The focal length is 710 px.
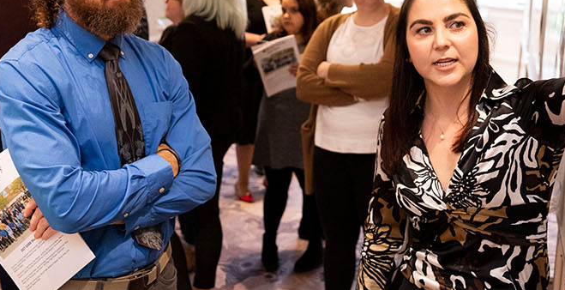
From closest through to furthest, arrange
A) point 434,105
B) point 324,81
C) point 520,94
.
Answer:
1. point 520,94
2. point 434,105
3. point 324,81

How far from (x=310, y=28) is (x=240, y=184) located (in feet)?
5.19

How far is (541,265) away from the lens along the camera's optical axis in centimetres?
149

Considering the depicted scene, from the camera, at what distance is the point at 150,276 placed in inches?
70.2

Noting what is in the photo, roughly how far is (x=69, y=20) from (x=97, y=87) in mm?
179

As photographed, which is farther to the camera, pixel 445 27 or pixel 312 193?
pixel 312 193

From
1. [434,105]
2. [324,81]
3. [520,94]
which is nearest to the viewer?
[520,94]

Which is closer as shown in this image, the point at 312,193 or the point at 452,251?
the point at 452,251

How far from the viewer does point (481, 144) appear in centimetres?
140

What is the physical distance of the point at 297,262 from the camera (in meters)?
4.03

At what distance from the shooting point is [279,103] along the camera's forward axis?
13.0 ft

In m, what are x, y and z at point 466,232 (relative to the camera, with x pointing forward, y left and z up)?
(1.45, -0.38, -0.18)

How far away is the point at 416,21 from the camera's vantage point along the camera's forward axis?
5.26 ft

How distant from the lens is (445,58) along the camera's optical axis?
1548 millimetres

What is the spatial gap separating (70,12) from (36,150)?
1.18ft

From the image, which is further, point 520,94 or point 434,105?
point 434,105

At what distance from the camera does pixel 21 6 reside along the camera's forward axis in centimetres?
271

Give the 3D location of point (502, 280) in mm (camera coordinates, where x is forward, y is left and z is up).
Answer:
(1438, -450, -275)

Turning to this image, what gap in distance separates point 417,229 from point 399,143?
0.20 m

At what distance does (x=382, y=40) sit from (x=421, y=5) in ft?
3.94

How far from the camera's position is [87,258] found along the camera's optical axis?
1.69 metres

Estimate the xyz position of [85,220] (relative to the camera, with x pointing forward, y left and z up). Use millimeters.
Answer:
(1621, 441, -169)

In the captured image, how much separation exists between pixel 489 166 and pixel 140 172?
0.79 metres
